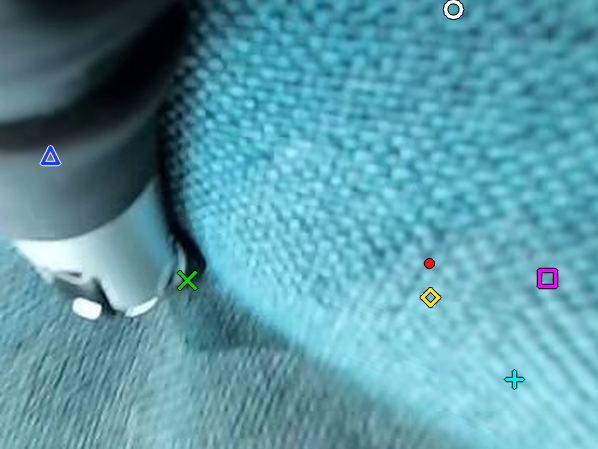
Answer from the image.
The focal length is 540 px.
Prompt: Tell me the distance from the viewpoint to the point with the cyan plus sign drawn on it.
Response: Approx. 87mm.

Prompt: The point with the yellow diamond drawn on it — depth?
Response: Approx. 88mm.

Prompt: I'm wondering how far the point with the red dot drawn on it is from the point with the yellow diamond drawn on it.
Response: Approx. 5mm.

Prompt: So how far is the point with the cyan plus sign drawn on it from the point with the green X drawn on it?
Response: Approx. 54mm.

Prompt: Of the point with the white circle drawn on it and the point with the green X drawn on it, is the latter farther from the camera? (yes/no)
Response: Yes.

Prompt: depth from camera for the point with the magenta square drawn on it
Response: Approx. 80mm.

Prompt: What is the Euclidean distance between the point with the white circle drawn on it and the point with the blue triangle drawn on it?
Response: Approx. 60mm.

